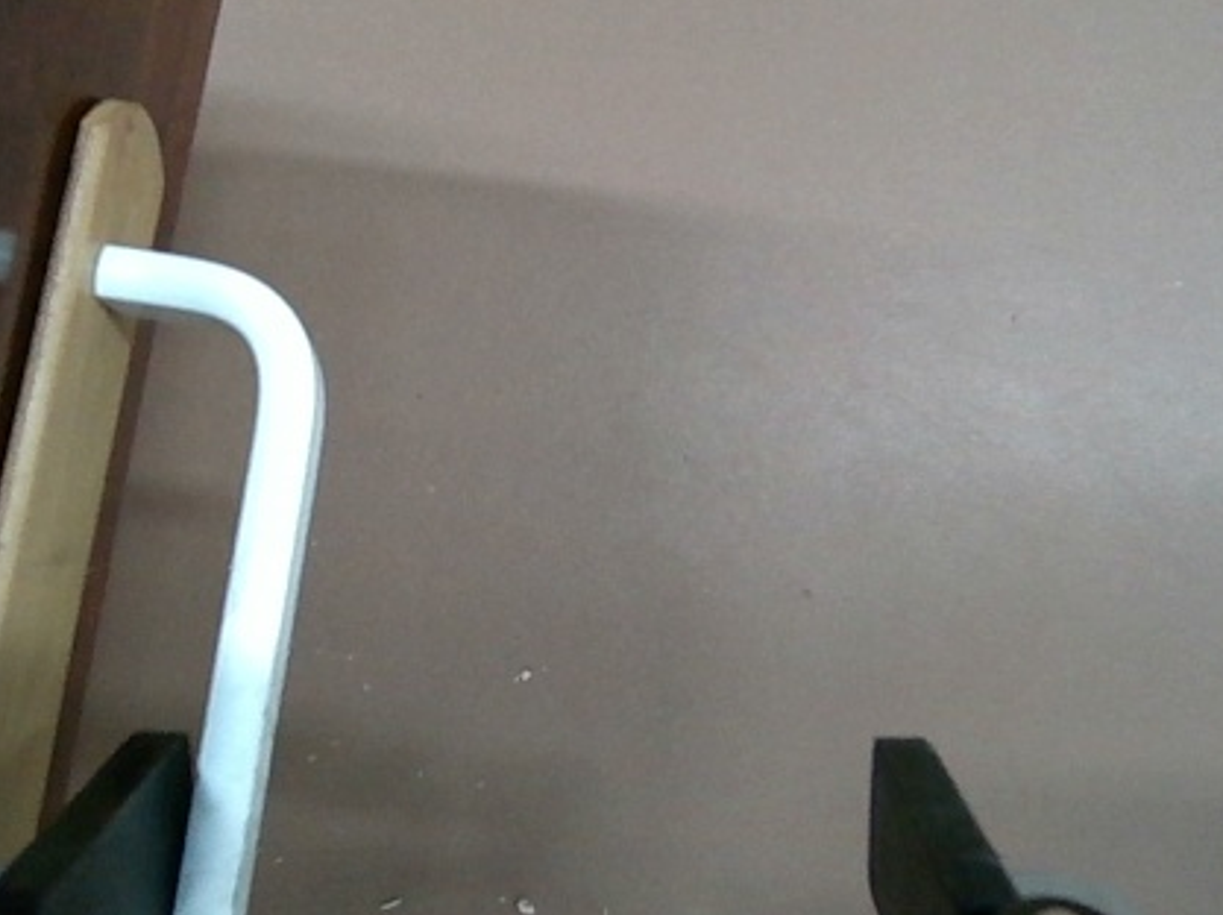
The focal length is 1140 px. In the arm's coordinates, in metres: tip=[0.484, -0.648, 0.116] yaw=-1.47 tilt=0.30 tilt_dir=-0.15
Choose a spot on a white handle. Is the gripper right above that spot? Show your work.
White handle: pixel (145, 283)
Spot straight below the gripper: (532, 711)
Gap right in the picture: about -0.052 m
Gap up in the picture: about 0.070 m
Picture right, in the arm's axes = (cos(yaw), sin(yaw)) = (cos(-1.47), sin(-1.47)) = (0.101, -0.995)
Picture up, in the arm's axes = (-sin(yaw), cos(yaw)) = (0.995, 0.101)
Move = gap right * picture right + gap up * picture up = -0.052 * (0.101, -0.995) + 0.070 * (0.995, 0.101) = (0.064, 0.059) m
New position = tip + move = (0.484, -0.648) + (0.064, 0.059) = (0.548, -0.589) m
Distance to move = sqrt(0.064^2 + 0.059^2) = 0.087 m
Lined up (within 0.02 m)? 0.087 >= 0.02, so no
